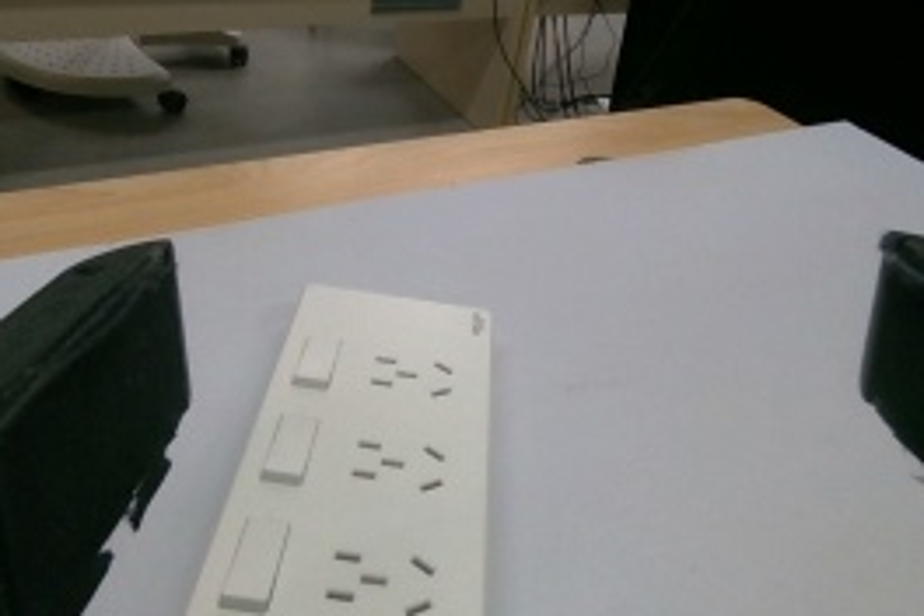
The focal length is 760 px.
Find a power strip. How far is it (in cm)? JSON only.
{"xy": [348, 540], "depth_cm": 23.8}
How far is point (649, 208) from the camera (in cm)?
49.0
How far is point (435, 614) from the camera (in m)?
0.22
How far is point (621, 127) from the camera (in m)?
0.64
